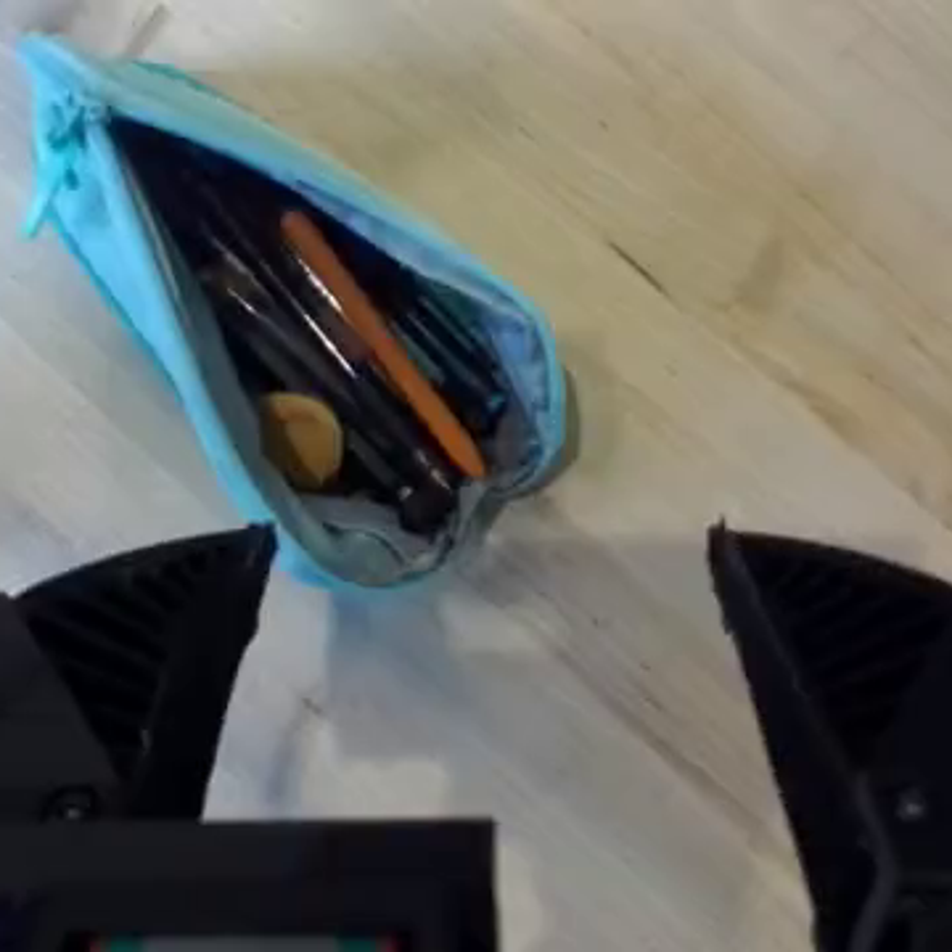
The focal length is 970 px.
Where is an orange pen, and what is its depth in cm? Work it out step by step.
Pixel: (360, 316)
Opposite edges: (286, 213), (481, 476)
Size in pixels = √((481 − 286)² + (476 − 213)²) = 327 px
Real size ≈ 11.4 cm
Depth = focal length × real size ÷ size in pixels = 970 × 11.4 ÷ 327 = 33.8 cm
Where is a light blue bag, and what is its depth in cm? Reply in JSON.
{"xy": [350, 551], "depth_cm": 30.8}
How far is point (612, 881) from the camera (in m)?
0.36
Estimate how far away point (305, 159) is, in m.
0.30
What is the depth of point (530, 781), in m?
0.37
